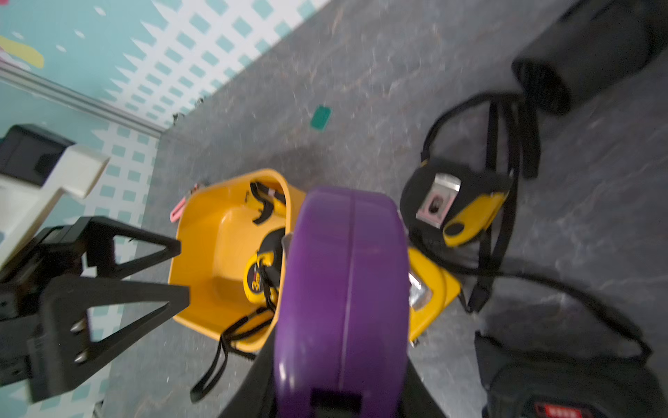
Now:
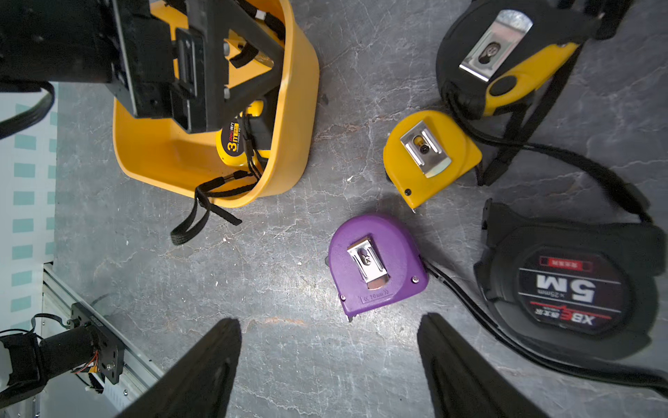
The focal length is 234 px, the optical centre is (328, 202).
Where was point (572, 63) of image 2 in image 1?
[513, 197]
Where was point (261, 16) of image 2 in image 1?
[271, 193]
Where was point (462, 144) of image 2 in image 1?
[439, 277]
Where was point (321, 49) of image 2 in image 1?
hidden
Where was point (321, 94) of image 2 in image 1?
hidden
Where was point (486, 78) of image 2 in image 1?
[439, 224]
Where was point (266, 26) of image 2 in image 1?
[275, 199]
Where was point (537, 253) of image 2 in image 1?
[531, 399]
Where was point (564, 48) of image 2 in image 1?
[494, 195]
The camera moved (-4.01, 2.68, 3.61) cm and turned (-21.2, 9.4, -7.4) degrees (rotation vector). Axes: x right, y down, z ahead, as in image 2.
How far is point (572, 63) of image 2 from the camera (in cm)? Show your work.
Match in image 1: (513, 197)
Lens distortion: small, but non-square pixels can throw off triangulation
Estimated depth ≈ 14.3 cm
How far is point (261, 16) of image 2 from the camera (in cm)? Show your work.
Match in image 1: (271, 193)
Lens distortion: small, but non-square pixels can throw off triangulation
Estimated depth ≈ 17.7 cm
